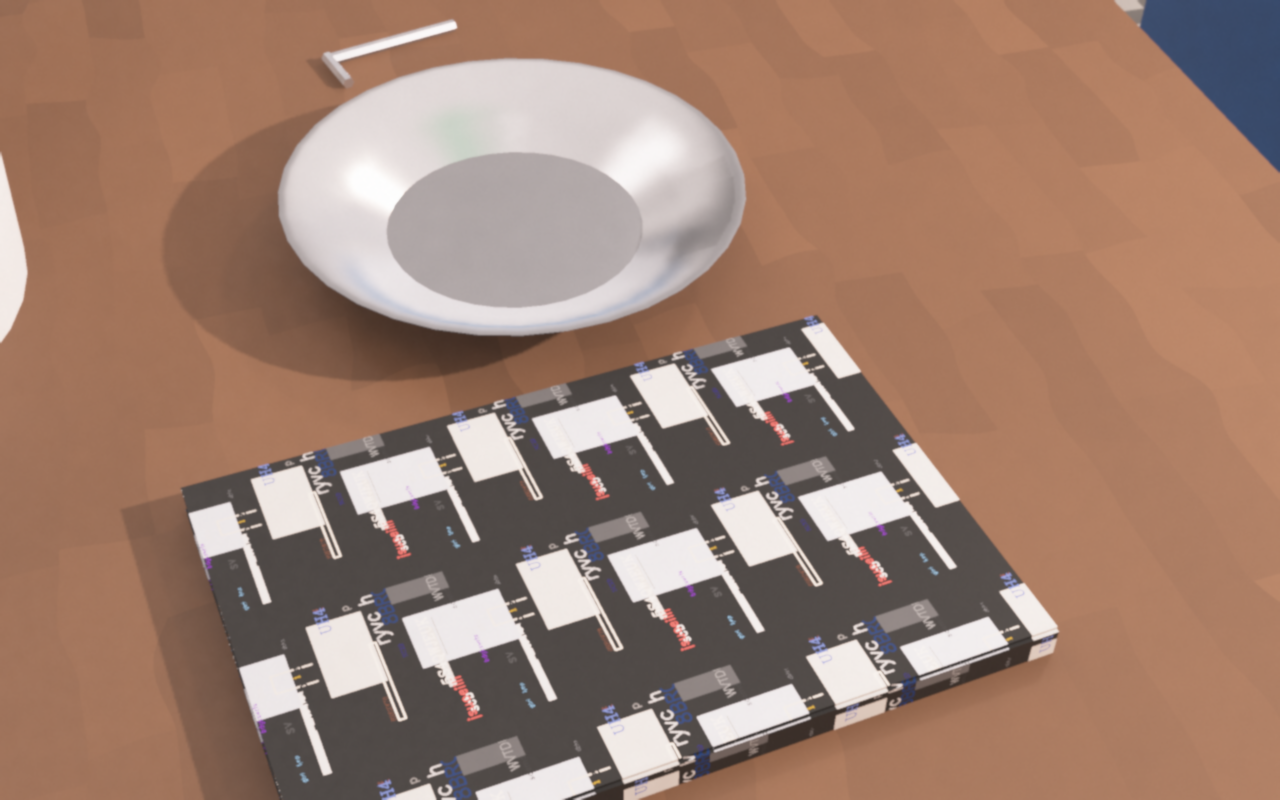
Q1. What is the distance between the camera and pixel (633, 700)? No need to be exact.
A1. 17 in from the camera.

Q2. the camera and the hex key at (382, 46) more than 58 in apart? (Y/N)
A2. N

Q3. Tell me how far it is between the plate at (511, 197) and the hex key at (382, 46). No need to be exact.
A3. I'd say 5 in.

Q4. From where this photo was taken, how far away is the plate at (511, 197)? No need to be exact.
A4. 24 in from the camera.

